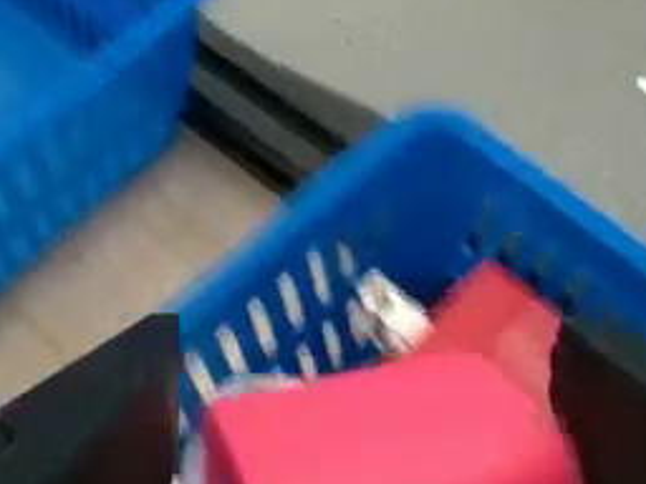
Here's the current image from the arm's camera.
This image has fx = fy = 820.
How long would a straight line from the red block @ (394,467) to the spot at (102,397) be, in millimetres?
36 mm
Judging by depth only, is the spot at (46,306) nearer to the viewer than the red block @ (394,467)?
no
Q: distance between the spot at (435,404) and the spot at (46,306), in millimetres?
124 mm
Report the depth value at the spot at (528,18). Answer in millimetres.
1396 mm
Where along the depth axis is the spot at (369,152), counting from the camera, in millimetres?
139 mm
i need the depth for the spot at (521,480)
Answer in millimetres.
98 mm
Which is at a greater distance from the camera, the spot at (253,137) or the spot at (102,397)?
the spot at (253,137)
